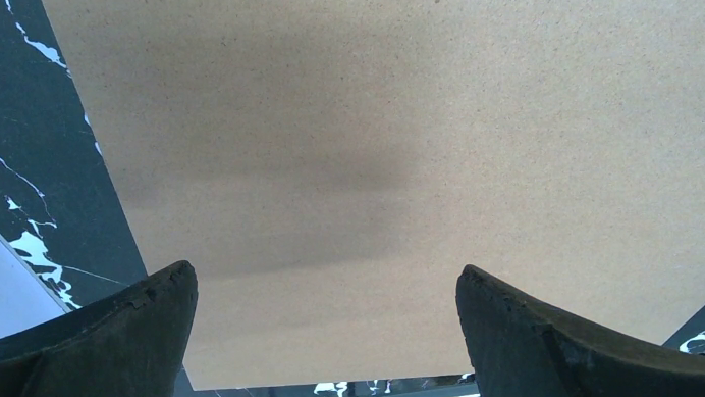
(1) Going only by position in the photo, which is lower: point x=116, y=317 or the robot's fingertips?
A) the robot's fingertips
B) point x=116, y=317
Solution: B
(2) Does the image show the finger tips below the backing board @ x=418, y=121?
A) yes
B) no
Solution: A
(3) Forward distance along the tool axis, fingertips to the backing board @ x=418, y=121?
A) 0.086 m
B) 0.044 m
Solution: B
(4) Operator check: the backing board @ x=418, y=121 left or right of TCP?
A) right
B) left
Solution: A
